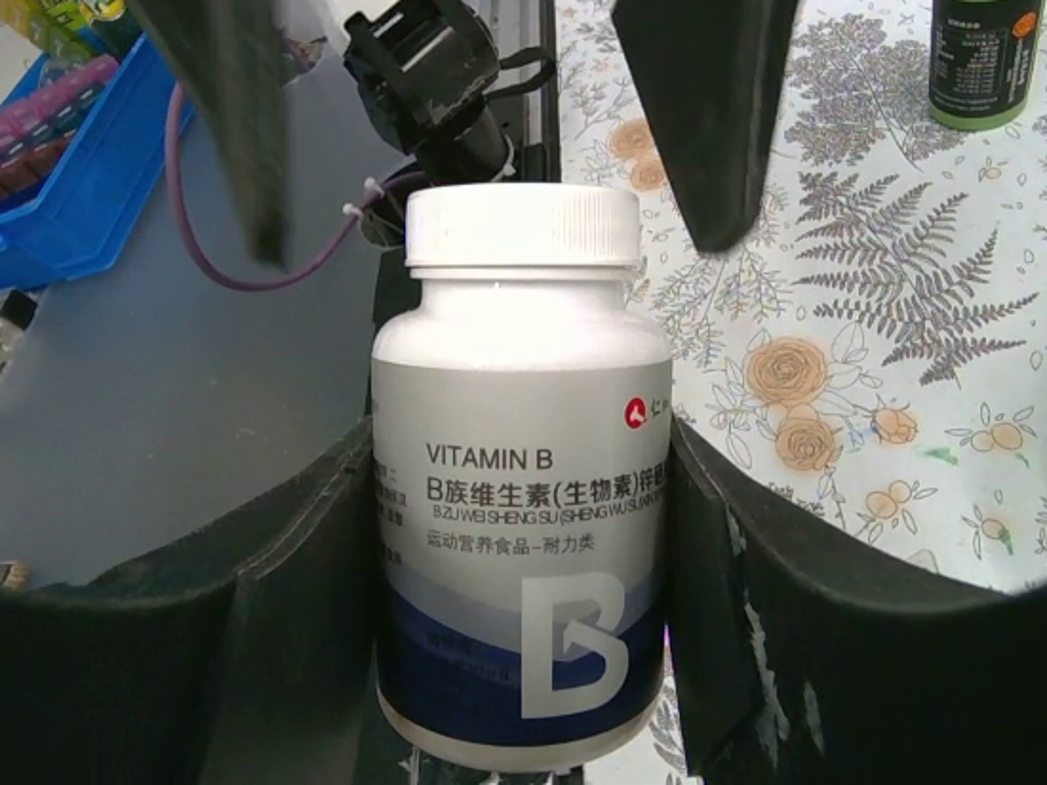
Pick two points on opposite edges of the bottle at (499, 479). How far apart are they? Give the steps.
True size ~ 4.5 cm
Edges: (377, 479), (665, 479)
Size in the image = 665 - 377 = 288 px
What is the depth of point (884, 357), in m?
0.359
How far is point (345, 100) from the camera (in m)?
0.694
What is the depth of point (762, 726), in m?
0.080
